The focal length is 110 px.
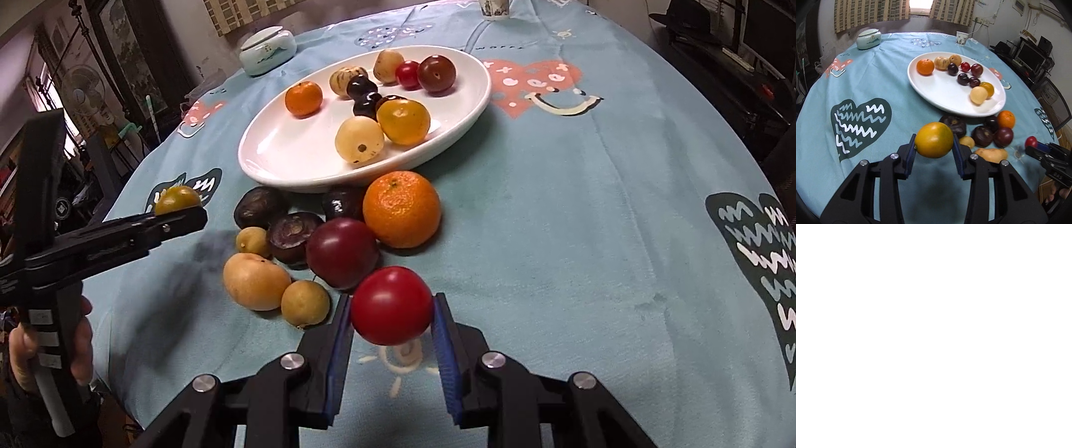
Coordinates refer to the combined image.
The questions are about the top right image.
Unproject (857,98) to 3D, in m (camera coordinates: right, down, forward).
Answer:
(-0.170, -0.024, 0.189)

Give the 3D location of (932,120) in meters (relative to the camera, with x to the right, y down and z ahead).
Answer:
(-0.002, 0.021, 0.187)

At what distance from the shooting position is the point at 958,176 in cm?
13.1

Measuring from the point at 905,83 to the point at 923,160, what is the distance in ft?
0.571

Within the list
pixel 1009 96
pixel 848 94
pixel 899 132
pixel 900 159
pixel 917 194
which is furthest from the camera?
pixel 1009 96

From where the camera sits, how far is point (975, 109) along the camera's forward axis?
0.702 ft

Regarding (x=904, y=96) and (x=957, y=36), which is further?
(x=957, y=36)

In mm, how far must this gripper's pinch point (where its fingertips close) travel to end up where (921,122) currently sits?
58

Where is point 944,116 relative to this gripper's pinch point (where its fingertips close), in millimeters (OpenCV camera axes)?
(18, -23, 44)

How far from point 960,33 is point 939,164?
0.615m

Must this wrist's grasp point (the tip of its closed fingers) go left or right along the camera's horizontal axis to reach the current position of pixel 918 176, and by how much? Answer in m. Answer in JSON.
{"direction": "left", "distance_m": 0.022}

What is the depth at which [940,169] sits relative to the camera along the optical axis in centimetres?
13.5

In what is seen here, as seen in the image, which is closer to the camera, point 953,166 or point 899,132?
point 953,166

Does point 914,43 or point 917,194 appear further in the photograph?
point 914,43

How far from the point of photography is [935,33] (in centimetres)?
60.8

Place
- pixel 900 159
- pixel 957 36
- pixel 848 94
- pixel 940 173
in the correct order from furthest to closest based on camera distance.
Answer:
pixel 957 36 → pixel 848 94 → pixel 940 173 → pixel 900 159

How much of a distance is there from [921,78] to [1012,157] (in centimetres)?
27.7

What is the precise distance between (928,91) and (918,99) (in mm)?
29

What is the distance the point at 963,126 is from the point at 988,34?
1.491 meters

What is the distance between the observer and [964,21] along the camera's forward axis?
2.580 feet

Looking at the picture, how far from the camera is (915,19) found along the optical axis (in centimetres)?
80.9

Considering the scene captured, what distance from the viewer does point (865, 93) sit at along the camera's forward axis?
0.203 metres

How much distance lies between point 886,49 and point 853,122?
361 millimetres

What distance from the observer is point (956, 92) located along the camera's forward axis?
240 millimetres

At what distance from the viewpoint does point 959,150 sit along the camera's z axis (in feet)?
0.284

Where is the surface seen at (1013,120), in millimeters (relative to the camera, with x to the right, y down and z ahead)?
(166, 22, 174)

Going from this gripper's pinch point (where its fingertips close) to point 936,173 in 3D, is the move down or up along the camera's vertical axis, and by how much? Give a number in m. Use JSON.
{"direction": "down", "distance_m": 0.057}
